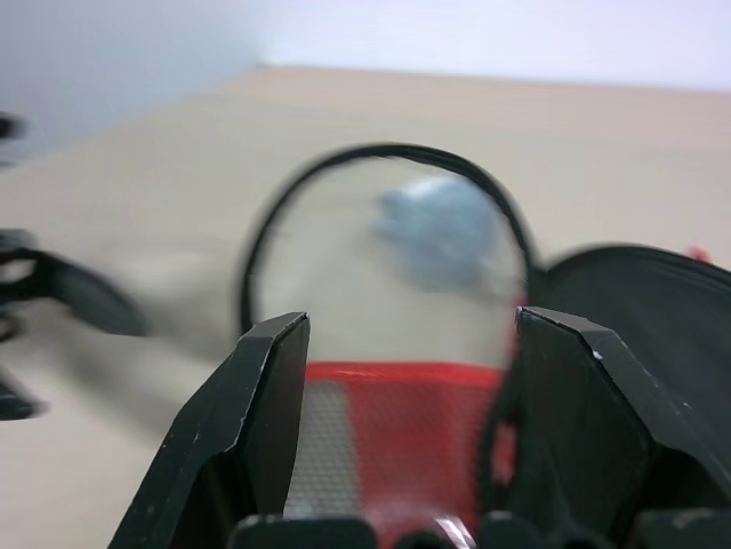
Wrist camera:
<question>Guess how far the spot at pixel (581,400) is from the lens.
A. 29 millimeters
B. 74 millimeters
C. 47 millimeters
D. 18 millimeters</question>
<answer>B. 74 millimeters</answer>
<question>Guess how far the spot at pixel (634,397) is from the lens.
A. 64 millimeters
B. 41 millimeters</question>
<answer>A. 64 millimeters</answer>
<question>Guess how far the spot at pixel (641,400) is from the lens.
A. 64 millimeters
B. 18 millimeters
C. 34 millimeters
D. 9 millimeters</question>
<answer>A. 64 millimeters</answer>
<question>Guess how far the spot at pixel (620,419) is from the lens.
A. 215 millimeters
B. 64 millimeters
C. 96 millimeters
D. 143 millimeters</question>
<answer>B. 64 millimeters</answer>
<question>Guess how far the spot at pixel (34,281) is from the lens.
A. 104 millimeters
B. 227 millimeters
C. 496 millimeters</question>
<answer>B. 227 millimeters</answer>
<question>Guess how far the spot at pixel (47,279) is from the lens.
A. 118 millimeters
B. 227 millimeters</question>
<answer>B. 227 millimeters</answer>
